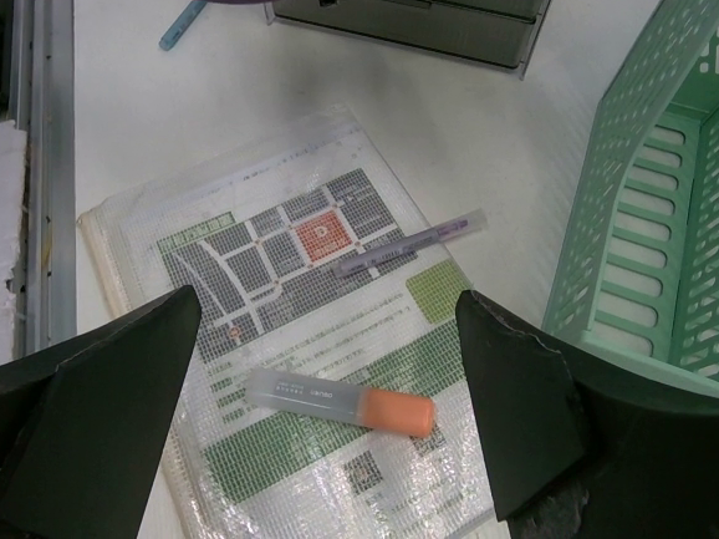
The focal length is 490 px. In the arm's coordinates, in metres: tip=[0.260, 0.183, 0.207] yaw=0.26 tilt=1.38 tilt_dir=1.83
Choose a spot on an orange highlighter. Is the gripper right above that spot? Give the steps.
Orange highlighter: pixel (337, 401)
Spot straight below the gripper: (338, 405)
Error right in the picture ≈ 0.000 m
Error up in the picture ≈ 0.002 m
Picture right, in the arm's axes = (cos(yaw), sin(yaw)) = (cos(0.26), sin(0.26)) = (0.966, 0.257)
Picture up, in the arm's axes = (-sin(yaw), cos(yaw)) = (-0.257, 0.966)
Move = error right * picture right + error up * picture up = 0.000 * (0.966, 0.257) + 0.002 * (-0.257, 0.966) = (-0.001, 0.002) m
Goal = tip + move = (0.260, 0.183) + (-0.001, 0.002) = (0.259, 0.185) m
Distance to move = sqrt((-0.001)^2 + 0.002^2) = 0.002 m
Lined up (within 0.02 m)? 0.002 < 0.02, so yes
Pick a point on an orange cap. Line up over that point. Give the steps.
Orange cap: pixel (389, 411)
Spot straight below the gripper: (338, 405)
Error right in the picture ≈ 0.031 m
Error up in the picture ≈ -0.004 m
Picture right, in the arm's axes = (cos(yaw), sin(yaw)) = (cos(0.26), sin(0.26)) = (0.966, 0.257)
Picture up, in the arm's axes = (-sin(yaw), cos(yaw)) = (-0.257, 0.966)
Move = error right * picture right + error up * picture up = 0.031 * (0.966, 0.257) + (-0.004) * (-0.257, 0.966) = (0.031, 0.004) m
Goal = tip + move = (0.260, 0.183) + (0.031, 0.004) = (0.291, 0.187) m
Distance to move = sqrt(0.031^2 + 0.004^2) = 0.031 m
Lined up to begin with (within 0.02 m)? 0.031 >= 0.02, so no
